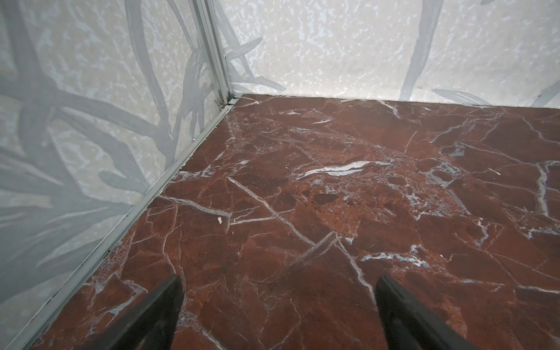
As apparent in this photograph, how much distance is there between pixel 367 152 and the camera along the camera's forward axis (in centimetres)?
27.2

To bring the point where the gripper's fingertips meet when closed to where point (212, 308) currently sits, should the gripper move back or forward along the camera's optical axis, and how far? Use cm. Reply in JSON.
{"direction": "forward", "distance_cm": 6.8}

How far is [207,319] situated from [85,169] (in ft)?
0.769

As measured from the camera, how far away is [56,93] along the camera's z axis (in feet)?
0.699

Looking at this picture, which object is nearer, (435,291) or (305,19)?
(435,291)

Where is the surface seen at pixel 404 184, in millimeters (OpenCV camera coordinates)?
(148, 11, 230)

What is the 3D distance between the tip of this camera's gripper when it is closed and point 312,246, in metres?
0.102

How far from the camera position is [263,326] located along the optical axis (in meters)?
0.151

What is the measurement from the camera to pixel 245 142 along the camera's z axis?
1.026 ft

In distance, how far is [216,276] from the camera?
0.585 ft

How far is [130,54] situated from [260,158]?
0.754 feet

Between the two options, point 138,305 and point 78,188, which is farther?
point 78,188

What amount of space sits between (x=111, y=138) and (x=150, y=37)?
15.9cm

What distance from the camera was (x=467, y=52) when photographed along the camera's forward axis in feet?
1.056

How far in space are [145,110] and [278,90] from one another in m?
0.267

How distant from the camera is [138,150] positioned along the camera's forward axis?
0.307m

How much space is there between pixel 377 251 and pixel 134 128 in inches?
13.99

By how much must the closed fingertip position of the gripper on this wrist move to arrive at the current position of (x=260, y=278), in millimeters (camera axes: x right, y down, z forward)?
(-15, 35, 80)

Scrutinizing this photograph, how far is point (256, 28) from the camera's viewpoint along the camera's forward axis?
0.382 m

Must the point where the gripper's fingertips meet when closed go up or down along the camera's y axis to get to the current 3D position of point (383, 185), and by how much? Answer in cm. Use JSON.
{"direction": "up", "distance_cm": 3.9}

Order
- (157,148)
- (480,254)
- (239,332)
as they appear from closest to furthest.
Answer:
(239,332)
(480,254)
(157,148)

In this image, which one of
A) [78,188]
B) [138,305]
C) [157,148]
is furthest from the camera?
[157,148]

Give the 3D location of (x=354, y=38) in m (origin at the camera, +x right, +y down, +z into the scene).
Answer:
(0.135, -0.227, 0.352)

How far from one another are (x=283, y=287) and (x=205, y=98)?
0.401m

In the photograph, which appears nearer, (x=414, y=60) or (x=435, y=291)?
(x=435, y=291)

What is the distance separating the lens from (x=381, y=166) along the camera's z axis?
0.253m

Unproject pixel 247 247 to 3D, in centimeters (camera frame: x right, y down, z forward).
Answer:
(-3.1, 6.8, 19.4)
